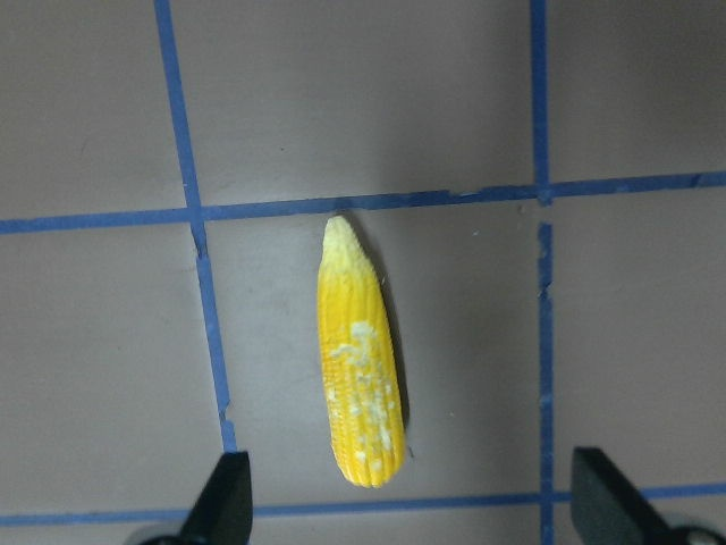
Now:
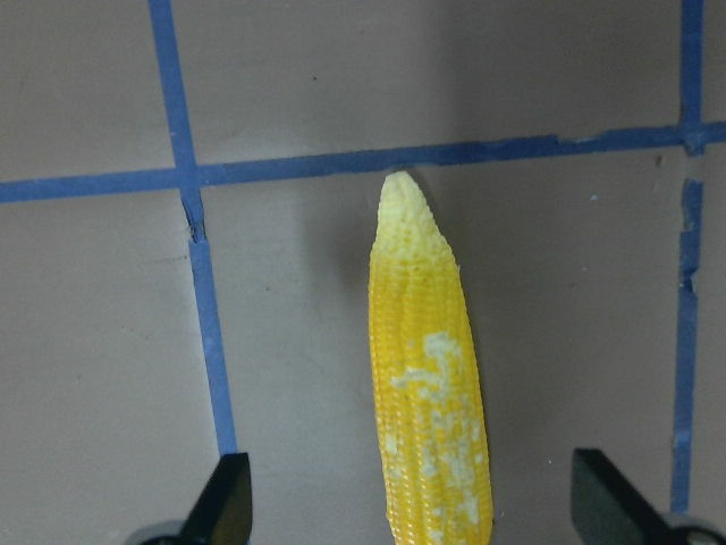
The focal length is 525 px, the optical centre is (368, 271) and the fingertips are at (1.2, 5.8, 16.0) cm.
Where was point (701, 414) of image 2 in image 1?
[559, 383]
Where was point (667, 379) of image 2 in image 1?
[534, 359]
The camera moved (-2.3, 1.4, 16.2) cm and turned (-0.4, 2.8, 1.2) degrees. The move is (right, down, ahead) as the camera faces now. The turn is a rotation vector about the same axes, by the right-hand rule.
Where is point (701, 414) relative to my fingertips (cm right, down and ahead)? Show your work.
Match in image 1: (559, 383)
Lens distortion: small
With the camera's turn undone = (559, 383) rotated by (0.4, -2.8, -1.2) degrees = (532, 374)
Disparity in x = 532 - 701 = -169 px
Pixels from centre = 532 - 368 = 164 px
Depth = (focal length · move right - pixels from centre · move ahead) / disparity = (525 · (-2.3) - 164 · 16.2) / (-169) = (-1207.5 - 2656.8) / (-169) = -3864.3 / (-169) = 22.9 cm
Right of the camera = (x - centre x) · depth / focal length = (701 - 368) · 22.9 / 525 = 14.5 cm
Down from the camera = (y - centre y) · depth / focal length = (414 - 271) · 22.9 / 525 = 6.2 cm
Offset = (right, down, depth) - fingertips = (14.5, 6.2, 22.9) - (1.2, 5.8, 16.0) = (13.3, 0.4, 6.9) cm
Is that point where the fingertips would close? no
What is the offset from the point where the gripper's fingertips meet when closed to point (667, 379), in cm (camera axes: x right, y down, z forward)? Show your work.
Match in image 1: (534, 359)
Lens distortion: small
With the camera's turn undone = (534, 359) rotated by (0.4, -2.8, -1.2) degrees = (508, 351)
Disparity in x = 508 - 667 = -159 px
Pixels from centre = 508 - 368 = 140 px
Depth = (focal length · move right - pixels from centre · move ahead) / disparity = (525 · (-2.3) - 140 · 16.2) / (-159) = (-1207.5 - 2268) / (-159) = -3475.5 / (-159) = 21.9 cm
Right of the camera = (x - centre x) · depth / focal length = (667 - 368) · 21.9 / 525 = 12.5 cm
Down from the camera = (y - centre y) · depth / focal length = (379 - 271) · 21.9 / 525 = 4.5 cm
Offset = (right, down, depth) - fingertips = (12.5, 4.5, 21.9) - (1.2, 5.8, 16.0) = (11.3, -1.3, 5.9) cm
Is that point where the fingertips would close? no
